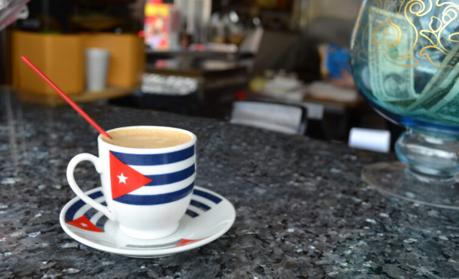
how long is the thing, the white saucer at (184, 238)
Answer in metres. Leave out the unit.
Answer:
0.131
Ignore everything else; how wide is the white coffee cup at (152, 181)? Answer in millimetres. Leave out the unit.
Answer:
83
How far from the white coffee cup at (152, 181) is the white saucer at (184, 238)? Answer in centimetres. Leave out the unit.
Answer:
5.4
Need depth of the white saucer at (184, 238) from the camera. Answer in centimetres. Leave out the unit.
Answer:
49.3
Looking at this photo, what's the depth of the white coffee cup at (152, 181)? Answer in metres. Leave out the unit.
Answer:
0.473
